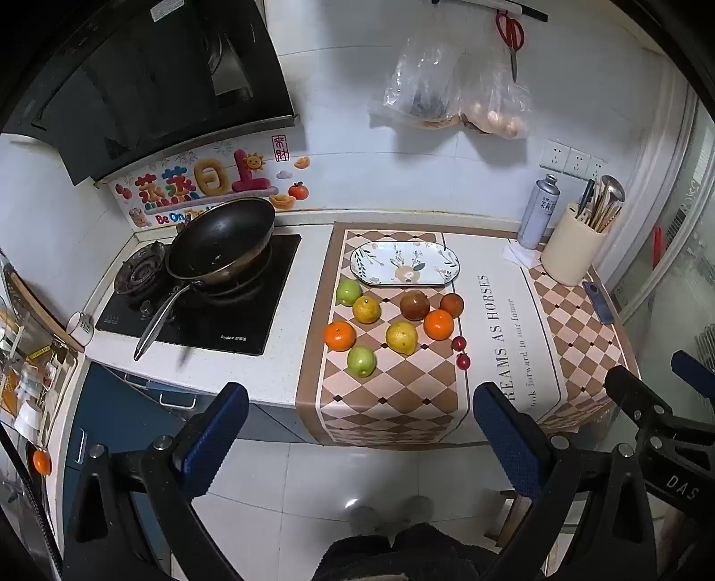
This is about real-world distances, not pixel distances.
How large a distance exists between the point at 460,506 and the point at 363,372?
0.96 metres

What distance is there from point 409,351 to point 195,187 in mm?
833

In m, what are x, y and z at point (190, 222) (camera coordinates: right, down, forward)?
(-0.490, -0.233, 0.663)

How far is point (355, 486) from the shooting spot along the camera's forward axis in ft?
3.29

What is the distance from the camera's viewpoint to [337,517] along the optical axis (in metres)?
0.91

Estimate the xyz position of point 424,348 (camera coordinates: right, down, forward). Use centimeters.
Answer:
(13.7, 9.6, 55.5)

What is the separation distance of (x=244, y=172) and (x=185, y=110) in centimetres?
34.6

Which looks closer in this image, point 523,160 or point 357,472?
point 523,160

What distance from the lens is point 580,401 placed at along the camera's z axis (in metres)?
0.45

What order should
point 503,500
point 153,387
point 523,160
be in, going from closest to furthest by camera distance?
point 153,387, point 523,160, point 503,500

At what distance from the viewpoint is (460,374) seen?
1.681 ft

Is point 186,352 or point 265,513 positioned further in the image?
point 265,513

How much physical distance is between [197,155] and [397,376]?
833 millimetres

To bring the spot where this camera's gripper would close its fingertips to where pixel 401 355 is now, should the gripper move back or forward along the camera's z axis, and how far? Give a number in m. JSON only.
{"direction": "forward", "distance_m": 0.417}

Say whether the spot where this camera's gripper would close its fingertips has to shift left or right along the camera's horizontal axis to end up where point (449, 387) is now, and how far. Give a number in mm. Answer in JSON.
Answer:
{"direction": "right", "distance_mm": 177}

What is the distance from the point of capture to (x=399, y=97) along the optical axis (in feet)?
1.38

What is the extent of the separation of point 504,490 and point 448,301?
103.9 cm

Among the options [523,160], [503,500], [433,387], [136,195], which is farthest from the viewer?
[503,500]

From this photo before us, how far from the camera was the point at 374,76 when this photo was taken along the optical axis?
1.573 ft

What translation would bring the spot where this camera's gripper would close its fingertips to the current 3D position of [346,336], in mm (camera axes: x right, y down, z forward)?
(-24, 32, 410)

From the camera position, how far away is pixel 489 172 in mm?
654

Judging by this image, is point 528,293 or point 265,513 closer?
point 528,293

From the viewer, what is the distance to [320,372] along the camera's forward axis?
533 mm

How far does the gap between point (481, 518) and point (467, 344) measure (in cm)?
95.9

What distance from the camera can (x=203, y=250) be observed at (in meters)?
0.68

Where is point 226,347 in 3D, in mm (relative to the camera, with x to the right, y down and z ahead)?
(-303, 102, 571)

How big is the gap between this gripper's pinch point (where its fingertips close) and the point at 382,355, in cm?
43.0
